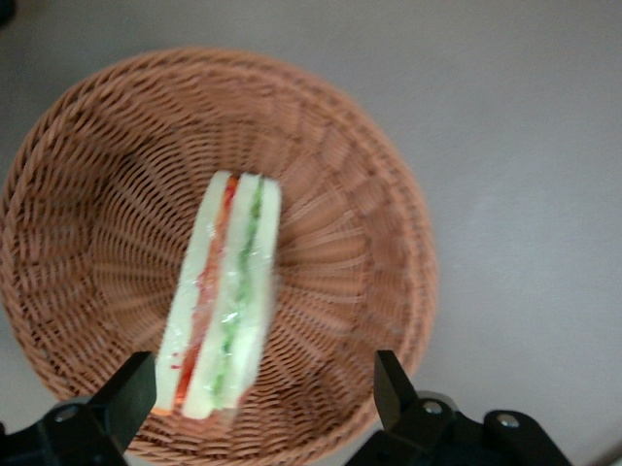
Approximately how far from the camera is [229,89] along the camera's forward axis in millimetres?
231

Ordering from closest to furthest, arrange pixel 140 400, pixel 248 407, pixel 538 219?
pixel 140 400 < pixel 538 219 < pixel 248 407

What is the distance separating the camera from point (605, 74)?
25.5 centimetres

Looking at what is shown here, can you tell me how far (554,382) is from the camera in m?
0.300

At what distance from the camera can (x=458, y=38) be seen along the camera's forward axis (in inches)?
10.09

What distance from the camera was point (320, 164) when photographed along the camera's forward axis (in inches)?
10.35

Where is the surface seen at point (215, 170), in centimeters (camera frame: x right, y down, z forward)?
(-7.1, -4.9, 27.2)

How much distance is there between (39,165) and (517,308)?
13.71 inches

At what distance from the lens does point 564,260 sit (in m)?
0.281

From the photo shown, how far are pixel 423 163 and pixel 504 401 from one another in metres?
0.205

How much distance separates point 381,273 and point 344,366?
0.080m

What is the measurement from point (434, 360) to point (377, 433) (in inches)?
9.26

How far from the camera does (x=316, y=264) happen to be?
28.5 centimetres

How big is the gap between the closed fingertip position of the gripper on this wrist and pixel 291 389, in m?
0.157

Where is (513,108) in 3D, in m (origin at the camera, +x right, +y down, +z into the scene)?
(0.140, -0.091, 0.263)

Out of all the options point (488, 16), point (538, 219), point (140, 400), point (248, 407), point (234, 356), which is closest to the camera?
point (140, 400)

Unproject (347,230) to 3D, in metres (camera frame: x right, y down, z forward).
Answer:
(0.024, -0.005, 0.274)

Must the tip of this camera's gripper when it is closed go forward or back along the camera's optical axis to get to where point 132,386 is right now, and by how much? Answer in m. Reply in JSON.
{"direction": "back", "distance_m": 0.037}

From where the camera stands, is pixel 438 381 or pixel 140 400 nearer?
pixel 140 400

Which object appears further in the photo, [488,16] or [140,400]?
[488,16]

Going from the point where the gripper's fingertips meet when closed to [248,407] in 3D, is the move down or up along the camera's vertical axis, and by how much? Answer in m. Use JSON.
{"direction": "down", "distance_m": 0.084}

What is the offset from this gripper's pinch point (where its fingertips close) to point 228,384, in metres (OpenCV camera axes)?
(-0.038, 0.034, 0.057)

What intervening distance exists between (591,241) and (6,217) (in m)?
0.404

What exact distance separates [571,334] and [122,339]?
35.9 cm

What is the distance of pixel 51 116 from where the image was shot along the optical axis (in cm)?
22.4

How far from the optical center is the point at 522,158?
0.882ft

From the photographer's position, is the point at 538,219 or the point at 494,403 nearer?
the point at 538,219
